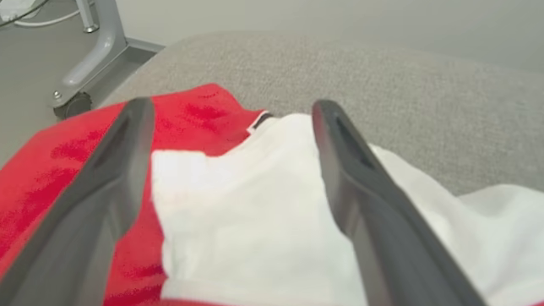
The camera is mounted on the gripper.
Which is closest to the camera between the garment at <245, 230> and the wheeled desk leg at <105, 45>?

garment

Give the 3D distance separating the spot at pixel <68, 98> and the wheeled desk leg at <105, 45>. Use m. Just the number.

0.125

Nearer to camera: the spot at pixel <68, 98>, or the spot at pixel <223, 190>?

spot at pixel <223, 190>

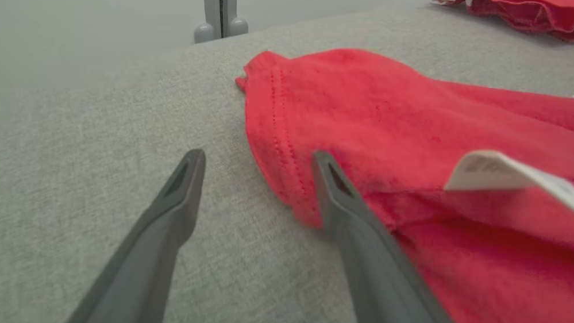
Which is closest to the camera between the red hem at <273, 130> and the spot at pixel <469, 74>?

red hem at <273, 130>

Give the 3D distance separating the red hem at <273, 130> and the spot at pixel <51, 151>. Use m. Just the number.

0.113

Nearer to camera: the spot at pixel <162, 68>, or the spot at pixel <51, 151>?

spot at pixel <51, 151>

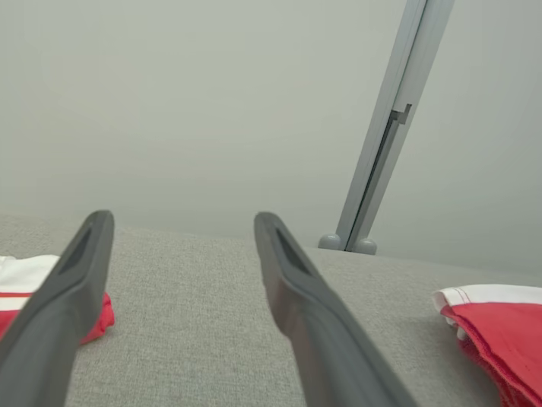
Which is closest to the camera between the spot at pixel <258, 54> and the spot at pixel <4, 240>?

spot at pixel <4, 240>

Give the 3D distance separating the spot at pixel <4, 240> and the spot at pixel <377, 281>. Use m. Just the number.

0.379

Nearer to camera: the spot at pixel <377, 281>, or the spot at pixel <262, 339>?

spot at pixel <262, 339>

